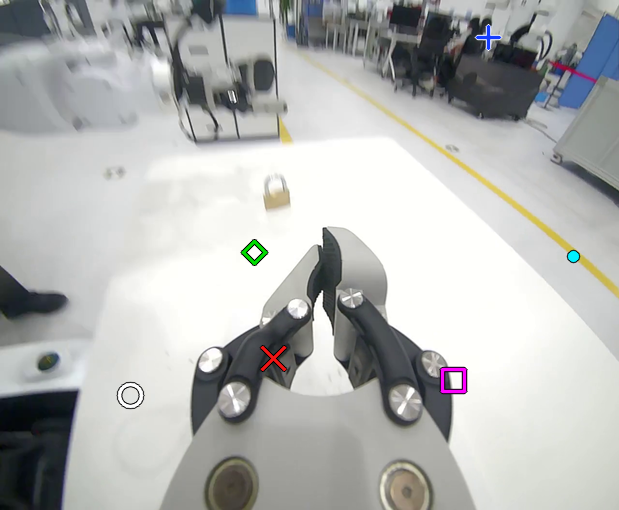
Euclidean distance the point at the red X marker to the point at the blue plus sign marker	4505 mm
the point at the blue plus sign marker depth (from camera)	2833 mm
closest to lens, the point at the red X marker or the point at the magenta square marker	the point at the red X marker
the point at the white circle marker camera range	207 mm
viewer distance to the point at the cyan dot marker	1337 mm
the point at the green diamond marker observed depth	341 mm
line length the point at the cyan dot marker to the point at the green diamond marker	1937 mm
